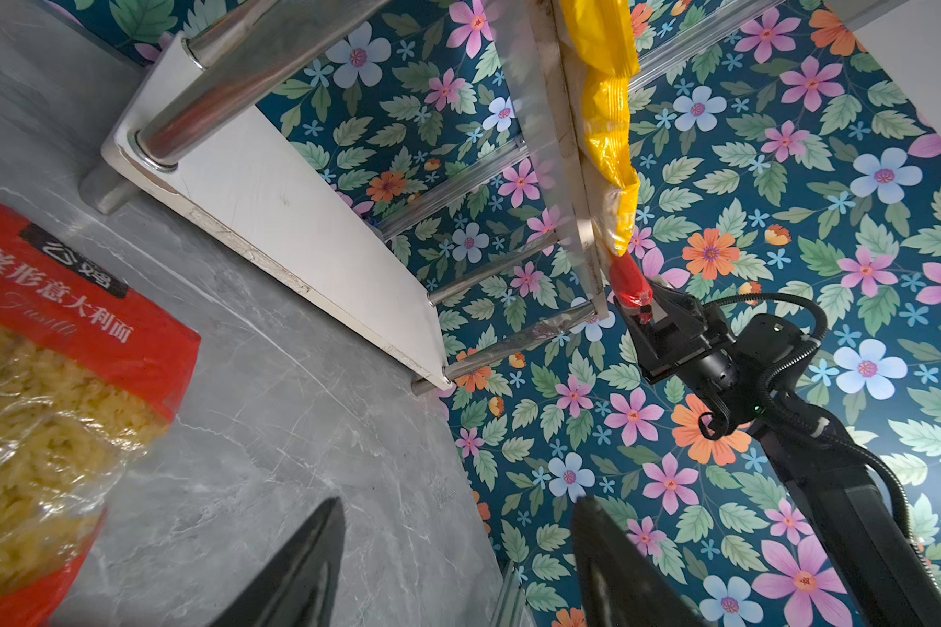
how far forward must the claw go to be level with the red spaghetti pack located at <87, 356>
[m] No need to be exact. 0.10 m.
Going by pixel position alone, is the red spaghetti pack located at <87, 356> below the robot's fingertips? No.
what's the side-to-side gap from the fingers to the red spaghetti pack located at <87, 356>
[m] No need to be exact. Left 0.20 m.
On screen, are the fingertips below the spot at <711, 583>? No.
